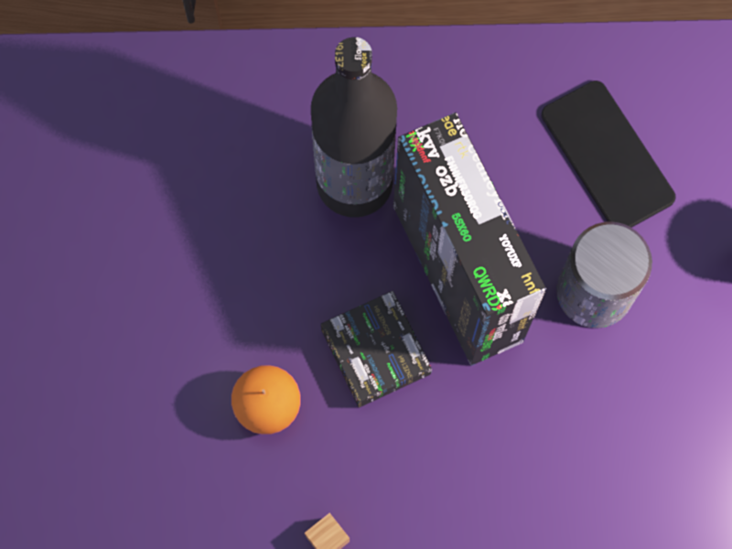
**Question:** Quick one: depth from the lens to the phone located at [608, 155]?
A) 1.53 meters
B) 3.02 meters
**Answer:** A) 1.53 meters

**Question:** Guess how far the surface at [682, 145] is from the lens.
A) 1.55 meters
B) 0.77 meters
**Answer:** A) 1.55 meters

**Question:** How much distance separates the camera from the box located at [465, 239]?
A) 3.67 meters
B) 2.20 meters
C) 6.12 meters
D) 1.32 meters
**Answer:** D) 1.32 meters

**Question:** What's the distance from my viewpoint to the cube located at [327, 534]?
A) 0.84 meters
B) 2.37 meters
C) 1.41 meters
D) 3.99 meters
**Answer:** C) 1.41 meters

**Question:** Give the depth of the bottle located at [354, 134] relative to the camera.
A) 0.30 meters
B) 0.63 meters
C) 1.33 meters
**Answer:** C) 1.33 meters

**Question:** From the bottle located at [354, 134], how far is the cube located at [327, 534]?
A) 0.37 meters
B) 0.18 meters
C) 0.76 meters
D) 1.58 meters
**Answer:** A) 0.37 meters

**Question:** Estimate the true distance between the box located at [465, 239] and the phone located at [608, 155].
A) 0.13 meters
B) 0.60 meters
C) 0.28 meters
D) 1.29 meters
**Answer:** C) 0.28 meters

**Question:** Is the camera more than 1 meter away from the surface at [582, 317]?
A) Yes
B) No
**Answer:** A) Yes

